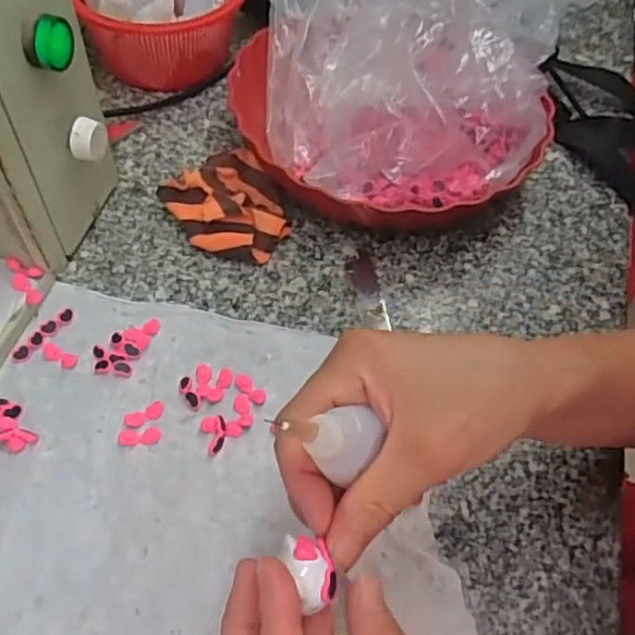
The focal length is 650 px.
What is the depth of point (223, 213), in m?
0.470
